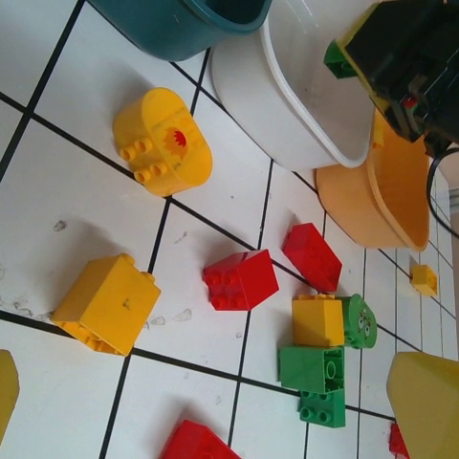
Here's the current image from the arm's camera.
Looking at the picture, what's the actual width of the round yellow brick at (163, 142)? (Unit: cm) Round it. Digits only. 5
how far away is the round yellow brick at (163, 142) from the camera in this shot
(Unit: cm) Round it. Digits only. 22
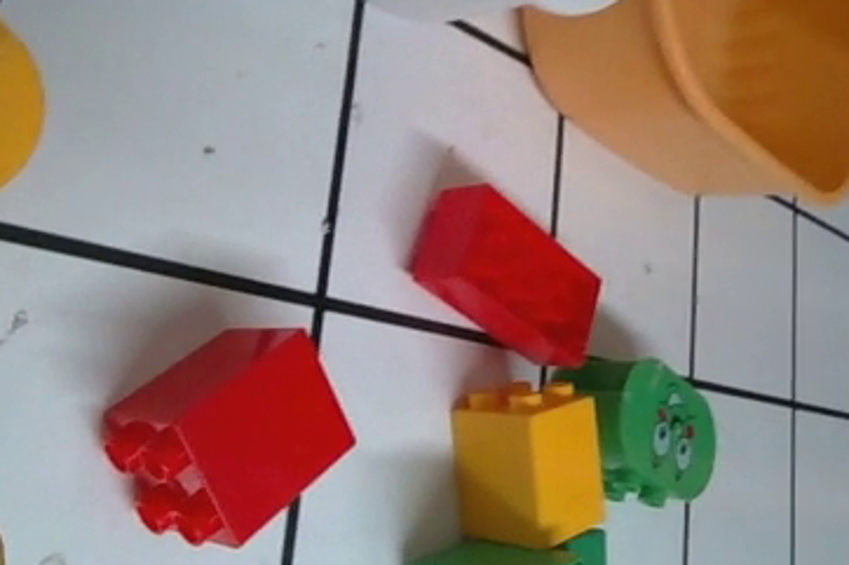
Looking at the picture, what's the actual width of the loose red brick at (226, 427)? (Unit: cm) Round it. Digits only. 5
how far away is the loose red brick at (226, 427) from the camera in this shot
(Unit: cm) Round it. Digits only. 19
